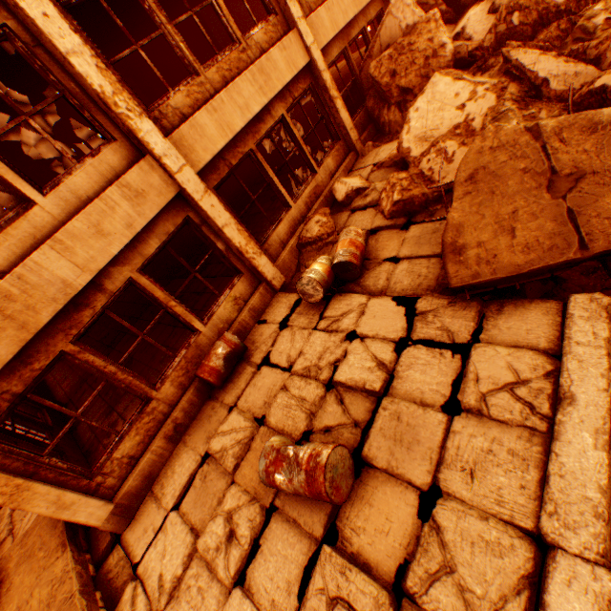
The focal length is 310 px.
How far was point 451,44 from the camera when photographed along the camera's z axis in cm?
707

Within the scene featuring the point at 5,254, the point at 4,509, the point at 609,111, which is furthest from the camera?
the point at 4,509

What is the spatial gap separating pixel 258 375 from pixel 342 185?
502 cm

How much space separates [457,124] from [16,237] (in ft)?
23.9

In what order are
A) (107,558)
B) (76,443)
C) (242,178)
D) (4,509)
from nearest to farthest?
(107,558)
(76,443)
(4,509)
(242,178)

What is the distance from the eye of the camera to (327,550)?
117 inches

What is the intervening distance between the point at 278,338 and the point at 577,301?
169 inches

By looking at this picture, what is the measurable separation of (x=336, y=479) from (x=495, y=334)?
7.99 feet

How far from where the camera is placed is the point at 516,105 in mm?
5230

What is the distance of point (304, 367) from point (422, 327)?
1896 millimetres

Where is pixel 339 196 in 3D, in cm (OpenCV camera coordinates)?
(84, -270, 755)

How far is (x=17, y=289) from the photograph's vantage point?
387cm

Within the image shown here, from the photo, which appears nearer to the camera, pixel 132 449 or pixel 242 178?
pixel 132 449

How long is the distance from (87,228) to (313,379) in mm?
3929

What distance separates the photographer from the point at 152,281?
17.0ft

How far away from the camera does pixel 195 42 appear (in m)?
13.1

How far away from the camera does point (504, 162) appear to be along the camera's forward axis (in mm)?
3779

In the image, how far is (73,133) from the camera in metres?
10.3

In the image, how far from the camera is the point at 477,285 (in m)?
3.68

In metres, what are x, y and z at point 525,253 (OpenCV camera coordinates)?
(2.45, -0.58, 3.40)

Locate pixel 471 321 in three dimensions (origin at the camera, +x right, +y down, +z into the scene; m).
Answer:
(2.08, 0.20, 3.83)

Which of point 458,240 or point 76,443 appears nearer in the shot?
point 458,240

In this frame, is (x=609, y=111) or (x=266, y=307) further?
(x=266, y=307)
